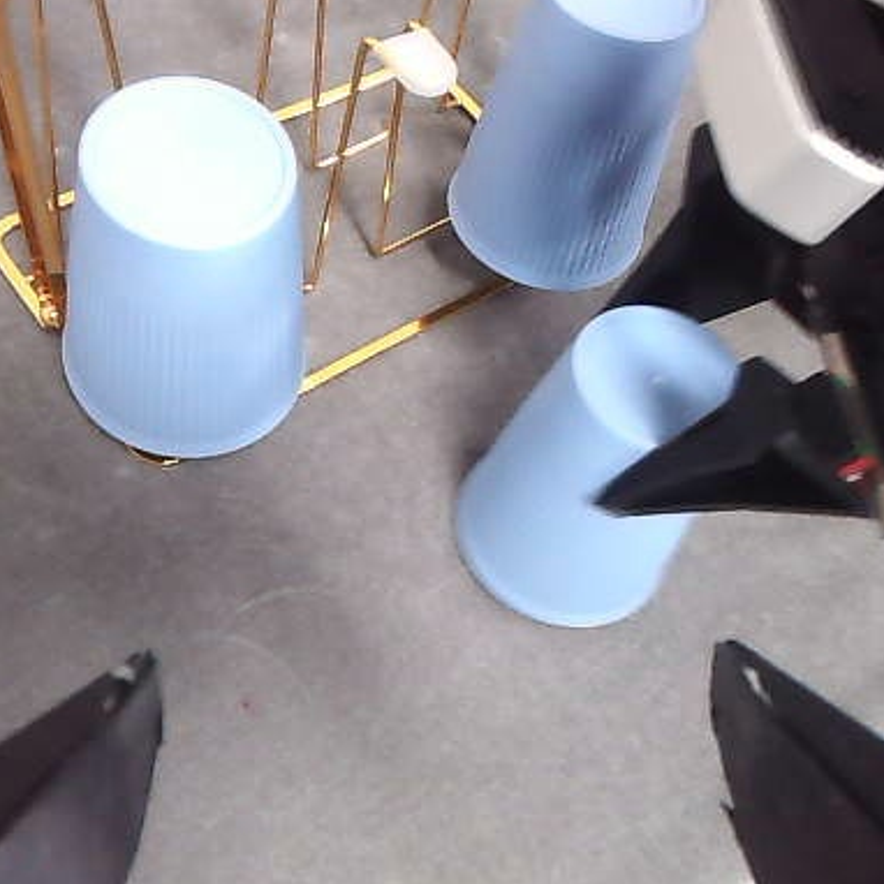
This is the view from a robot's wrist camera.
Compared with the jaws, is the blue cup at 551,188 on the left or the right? right
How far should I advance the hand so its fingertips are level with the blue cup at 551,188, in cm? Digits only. 28.4
